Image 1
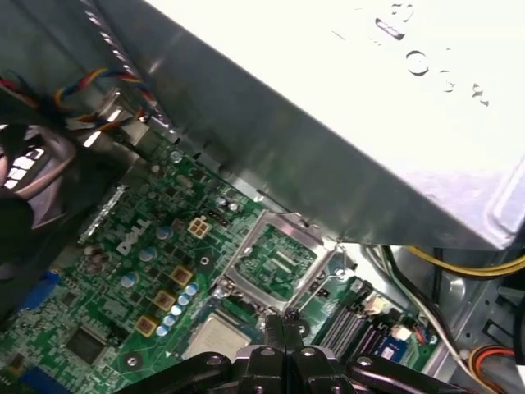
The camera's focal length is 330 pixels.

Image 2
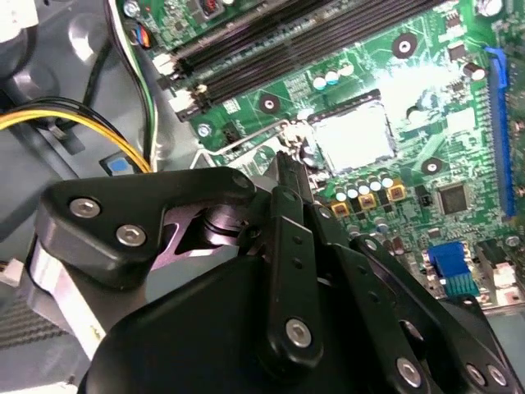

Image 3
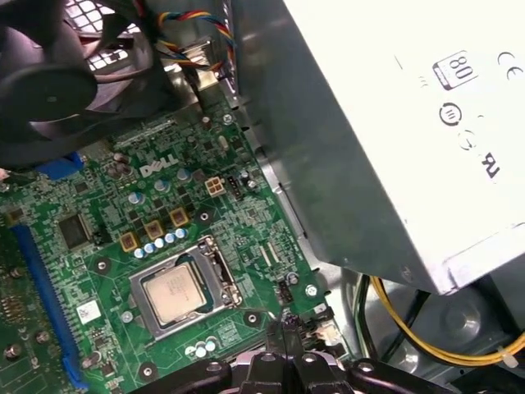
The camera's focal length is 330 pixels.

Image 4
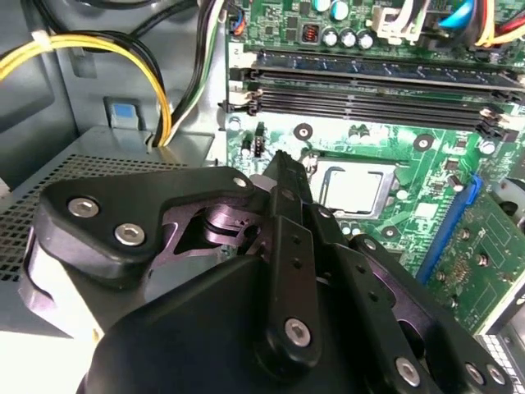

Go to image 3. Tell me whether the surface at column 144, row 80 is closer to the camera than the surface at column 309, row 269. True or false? True.
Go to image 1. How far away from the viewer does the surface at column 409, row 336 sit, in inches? Approx. 8.2 in.
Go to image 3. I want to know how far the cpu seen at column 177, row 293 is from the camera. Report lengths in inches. Approx. 8.3 in.
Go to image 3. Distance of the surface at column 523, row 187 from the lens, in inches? Approx. 3.4 in.
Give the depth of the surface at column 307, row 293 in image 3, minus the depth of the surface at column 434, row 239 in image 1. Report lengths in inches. 4.8 in.
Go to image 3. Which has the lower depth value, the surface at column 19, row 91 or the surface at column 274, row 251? The surface at column 19, row 91.
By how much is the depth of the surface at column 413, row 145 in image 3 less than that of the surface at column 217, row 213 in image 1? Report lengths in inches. 4.6 in.
